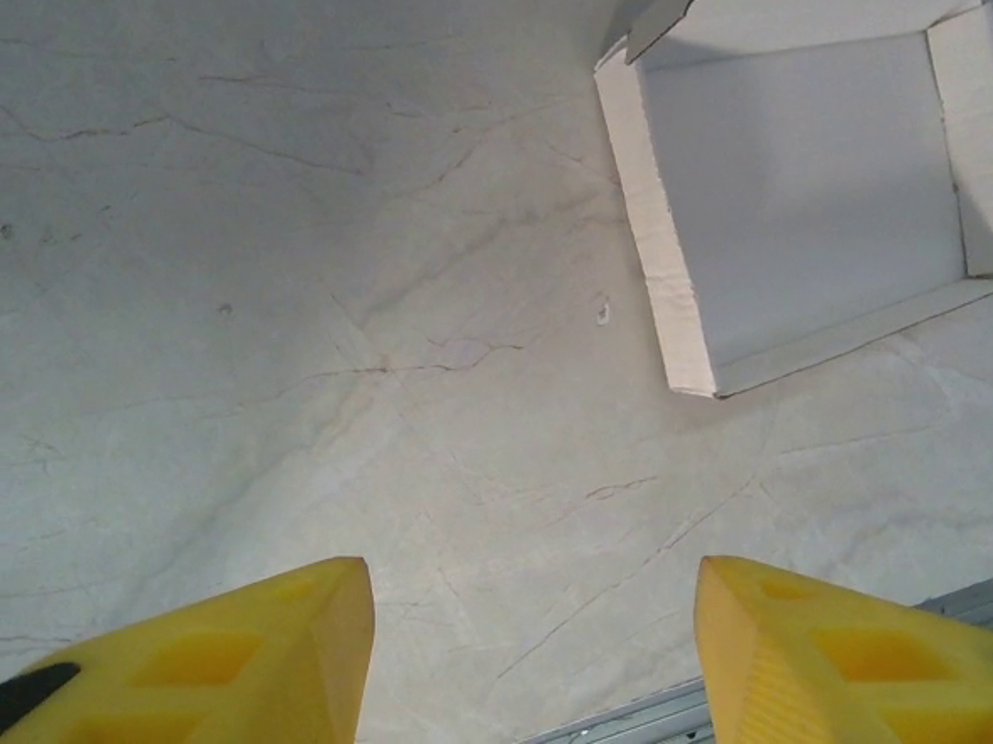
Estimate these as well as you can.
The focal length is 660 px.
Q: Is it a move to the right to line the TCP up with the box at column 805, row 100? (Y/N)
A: Y.
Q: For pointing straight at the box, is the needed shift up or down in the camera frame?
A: up
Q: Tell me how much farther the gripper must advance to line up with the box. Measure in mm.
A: 248
